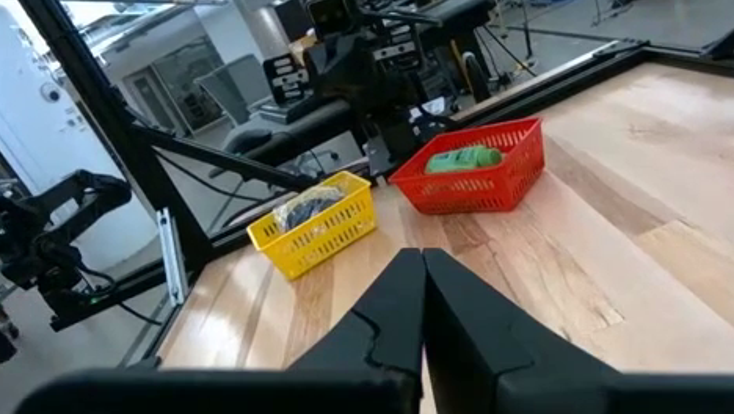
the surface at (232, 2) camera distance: 422.1 centimeters
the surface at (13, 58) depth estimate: 318.6 centimeters
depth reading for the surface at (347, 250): 61.6 centimeters
